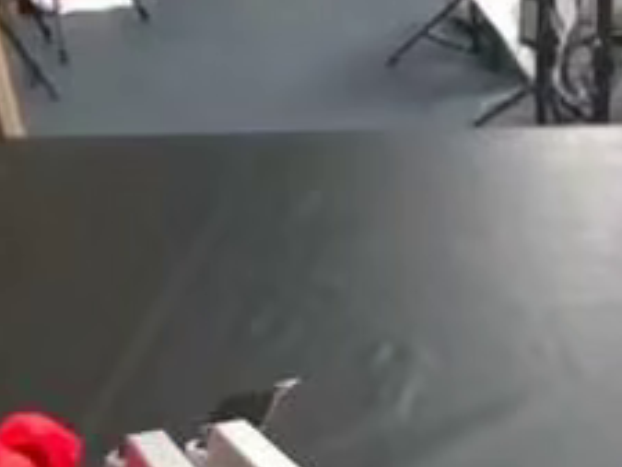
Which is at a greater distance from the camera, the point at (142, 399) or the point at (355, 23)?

The point at (355, 23)

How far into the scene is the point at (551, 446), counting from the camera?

327 mm

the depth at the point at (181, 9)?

4525 mm

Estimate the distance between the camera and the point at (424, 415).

351 mm

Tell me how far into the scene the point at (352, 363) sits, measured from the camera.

389 mm

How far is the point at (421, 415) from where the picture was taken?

352 mm

